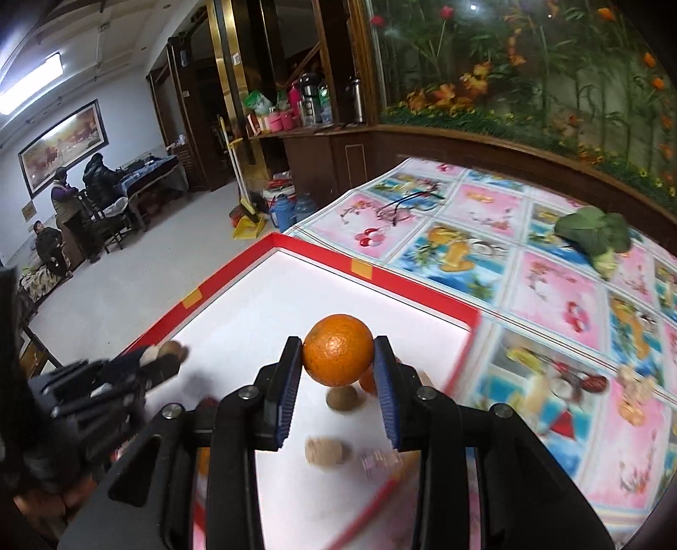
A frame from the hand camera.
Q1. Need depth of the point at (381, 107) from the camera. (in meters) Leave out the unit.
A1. 1.187

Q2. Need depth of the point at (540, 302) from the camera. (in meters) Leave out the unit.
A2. 0.220

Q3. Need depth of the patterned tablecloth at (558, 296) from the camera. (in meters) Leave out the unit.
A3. 0.219

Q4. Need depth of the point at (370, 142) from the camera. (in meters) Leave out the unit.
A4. 1.299

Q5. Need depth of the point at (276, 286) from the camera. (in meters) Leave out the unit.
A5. 0.289

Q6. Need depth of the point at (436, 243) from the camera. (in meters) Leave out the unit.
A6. 0.326

